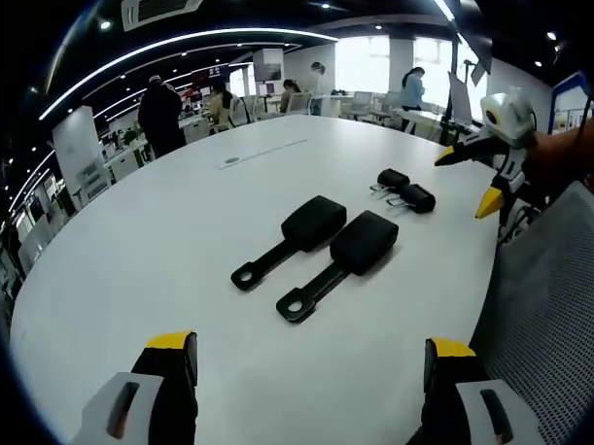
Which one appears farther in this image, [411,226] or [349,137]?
[349,137]

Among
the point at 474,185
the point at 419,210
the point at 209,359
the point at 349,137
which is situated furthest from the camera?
the point at 349,137

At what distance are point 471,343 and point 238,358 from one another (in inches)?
8.89

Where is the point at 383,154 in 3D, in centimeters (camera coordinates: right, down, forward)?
(22.4, -18.5, 49.0)

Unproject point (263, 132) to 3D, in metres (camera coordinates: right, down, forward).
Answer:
(-0.129, -0.347, 0.736)

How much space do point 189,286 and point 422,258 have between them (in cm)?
28.3

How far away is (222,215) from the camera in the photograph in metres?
0.32

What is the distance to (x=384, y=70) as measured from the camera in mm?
2994

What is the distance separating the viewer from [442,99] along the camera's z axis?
247.1 cm

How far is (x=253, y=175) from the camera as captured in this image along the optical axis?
16.72 inches

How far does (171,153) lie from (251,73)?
14.423 ft

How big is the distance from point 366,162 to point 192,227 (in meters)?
0.38

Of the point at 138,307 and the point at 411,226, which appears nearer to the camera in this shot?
the point at 138,307

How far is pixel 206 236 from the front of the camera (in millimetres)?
281

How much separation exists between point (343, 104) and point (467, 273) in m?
4.10

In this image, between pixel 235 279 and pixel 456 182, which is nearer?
pixel 235 279

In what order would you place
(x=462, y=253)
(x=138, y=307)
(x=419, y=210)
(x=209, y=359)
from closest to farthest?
(x=209, y=359)
(x=138, y=307)
(x=462, y=253)
(x=419, y=210)

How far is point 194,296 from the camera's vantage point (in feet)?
0.66

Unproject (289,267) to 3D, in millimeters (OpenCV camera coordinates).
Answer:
(-9, 50, 226)

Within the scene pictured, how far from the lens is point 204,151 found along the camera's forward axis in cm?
64.9

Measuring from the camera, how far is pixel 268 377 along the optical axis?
13.3cm

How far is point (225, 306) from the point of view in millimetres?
191

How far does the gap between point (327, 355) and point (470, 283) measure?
190mm
